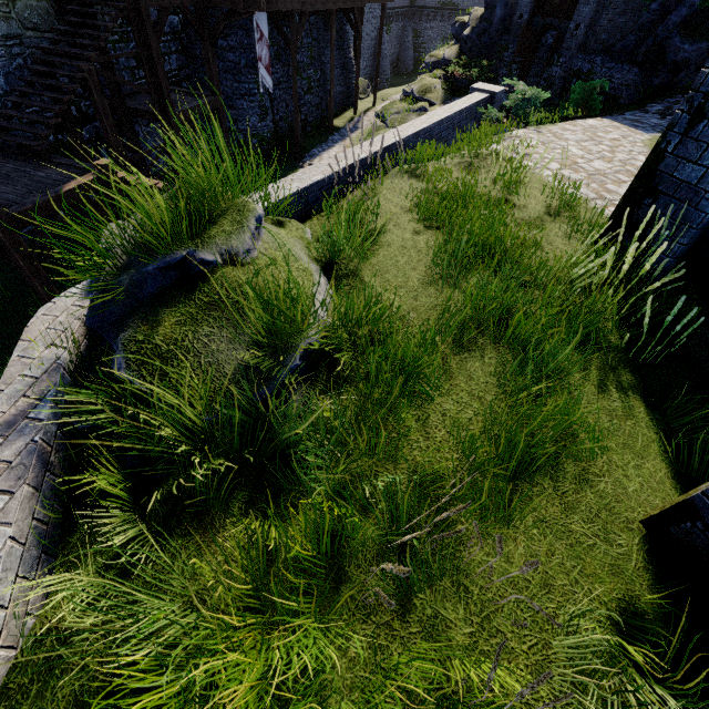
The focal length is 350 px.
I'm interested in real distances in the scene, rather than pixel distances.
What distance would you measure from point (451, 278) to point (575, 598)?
11.0 ft

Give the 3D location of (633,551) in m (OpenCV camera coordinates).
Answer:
(1.87, 1.32, 2.38)

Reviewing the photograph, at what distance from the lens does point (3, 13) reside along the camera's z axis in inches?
412

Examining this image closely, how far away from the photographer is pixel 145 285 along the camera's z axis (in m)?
3.15

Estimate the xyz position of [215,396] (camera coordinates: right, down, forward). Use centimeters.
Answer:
(-109, 33, 279)

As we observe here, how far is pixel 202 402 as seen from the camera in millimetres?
2691

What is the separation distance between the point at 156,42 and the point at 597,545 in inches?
653

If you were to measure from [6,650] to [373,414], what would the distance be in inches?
108

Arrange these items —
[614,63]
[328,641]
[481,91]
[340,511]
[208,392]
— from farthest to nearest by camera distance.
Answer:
1. [614,63]
2. [481,91]
3. [208,392]
4. [340,511]
5. [328,641]

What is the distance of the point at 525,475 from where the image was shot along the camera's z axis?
9.09 feet

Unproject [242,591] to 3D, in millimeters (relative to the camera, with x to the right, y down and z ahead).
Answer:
(-612, 1287, 1929)

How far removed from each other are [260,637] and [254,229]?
127 inches

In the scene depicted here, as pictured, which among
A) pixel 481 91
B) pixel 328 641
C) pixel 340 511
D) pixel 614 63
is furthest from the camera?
pixel 614 63

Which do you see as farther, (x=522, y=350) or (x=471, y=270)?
(x=471, y=270)

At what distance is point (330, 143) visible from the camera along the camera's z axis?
20.4 metres

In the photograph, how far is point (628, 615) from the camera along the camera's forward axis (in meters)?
2.16

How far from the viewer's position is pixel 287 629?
2027mm

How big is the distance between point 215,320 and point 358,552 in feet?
6.97

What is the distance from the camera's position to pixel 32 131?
369 inches

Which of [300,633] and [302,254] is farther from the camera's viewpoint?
[302,254]

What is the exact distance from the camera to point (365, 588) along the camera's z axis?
219cm

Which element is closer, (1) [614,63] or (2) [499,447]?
(2) [499,447]

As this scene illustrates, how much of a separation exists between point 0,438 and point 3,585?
1.11m
